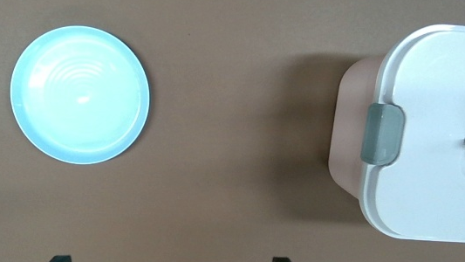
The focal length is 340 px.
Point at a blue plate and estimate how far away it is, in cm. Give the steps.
Position in the image: (80, 89)
Opposite edges: (10, 95), (148, 95)
Apparent span = 148 − 10 = 138 px
Actual span ≈ 18.4 cm
Depth = focal length × actual span ÷ apparent span = 340 × 18.4 ÷ 138 = 45.3 cm
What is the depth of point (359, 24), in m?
0.485
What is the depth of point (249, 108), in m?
0.496
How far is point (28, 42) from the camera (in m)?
0.456
